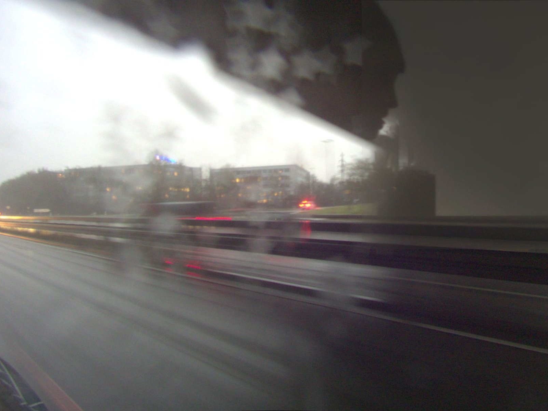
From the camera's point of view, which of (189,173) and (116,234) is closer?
(116,234)

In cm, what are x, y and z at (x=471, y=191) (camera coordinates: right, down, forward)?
(1838, -125, 3158)

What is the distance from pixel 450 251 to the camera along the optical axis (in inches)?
230

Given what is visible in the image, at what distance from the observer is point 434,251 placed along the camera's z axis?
18.8ft

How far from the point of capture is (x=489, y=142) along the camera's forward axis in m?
23.3

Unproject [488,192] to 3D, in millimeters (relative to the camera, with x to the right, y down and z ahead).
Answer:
(19365, -1138, 30613)

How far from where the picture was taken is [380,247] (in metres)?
6.61

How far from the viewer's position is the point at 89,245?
49.2 ft

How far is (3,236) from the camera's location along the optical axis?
22.4 m

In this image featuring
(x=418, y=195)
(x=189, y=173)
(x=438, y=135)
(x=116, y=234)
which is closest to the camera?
(x=116, y=234)

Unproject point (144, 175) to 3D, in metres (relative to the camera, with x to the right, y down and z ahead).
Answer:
(-27.97, -6.34, 73.94)

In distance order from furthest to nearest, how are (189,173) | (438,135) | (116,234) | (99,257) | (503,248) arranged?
(189,173), (438,135), (116,234), (99,257), (503,248)

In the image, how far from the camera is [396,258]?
5688mm

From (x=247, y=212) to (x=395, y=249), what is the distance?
878 centimetres

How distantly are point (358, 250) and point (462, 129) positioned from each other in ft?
56.5

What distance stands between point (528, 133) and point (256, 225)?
14824 mm

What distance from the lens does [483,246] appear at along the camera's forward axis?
17.2ft

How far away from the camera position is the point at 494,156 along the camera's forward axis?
28466 mm

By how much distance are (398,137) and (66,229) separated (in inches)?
660

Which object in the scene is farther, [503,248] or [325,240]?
[325,240]

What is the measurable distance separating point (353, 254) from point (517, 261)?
248 centimetres

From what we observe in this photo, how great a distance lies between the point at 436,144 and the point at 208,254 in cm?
1901

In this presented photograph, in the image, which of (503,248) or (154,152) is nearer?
(503,248)
